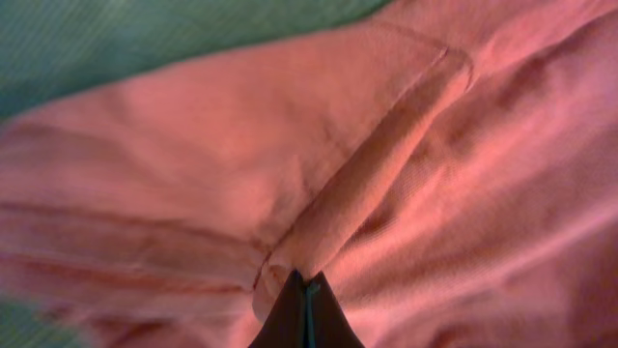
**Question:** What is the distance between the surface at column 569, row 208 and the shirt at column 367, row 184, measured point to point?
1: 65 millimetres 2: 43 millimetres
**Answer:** 1

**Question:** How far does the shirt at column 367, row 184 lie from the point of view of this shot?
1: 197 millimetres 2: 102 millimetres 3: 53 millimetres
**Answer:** 2

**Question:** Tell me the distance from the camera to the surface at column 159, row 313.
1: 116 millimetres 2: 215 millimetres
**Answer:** 1

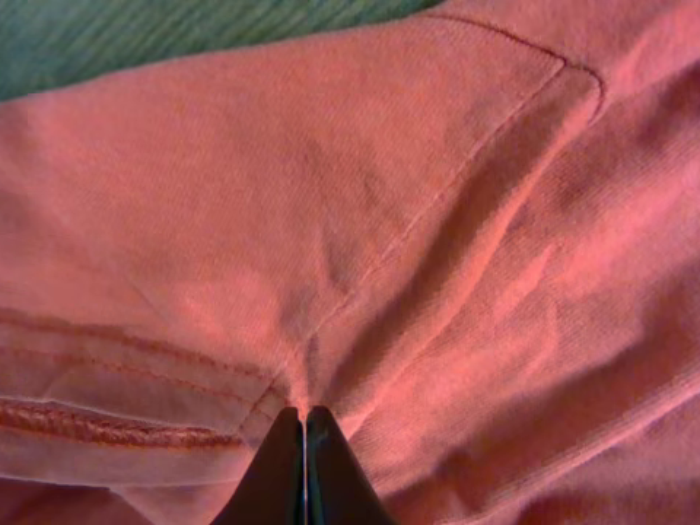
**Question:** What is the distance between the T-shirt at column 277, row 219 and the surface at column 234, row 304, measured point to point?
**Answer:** 20 millimetres

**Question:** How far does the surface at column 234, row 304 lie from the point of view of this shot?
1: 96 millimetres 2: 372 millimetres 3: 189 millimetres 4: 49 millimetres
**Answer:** 1

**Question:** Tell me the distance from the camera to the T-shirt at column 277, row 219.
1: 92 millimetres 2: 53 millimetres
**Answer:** 1

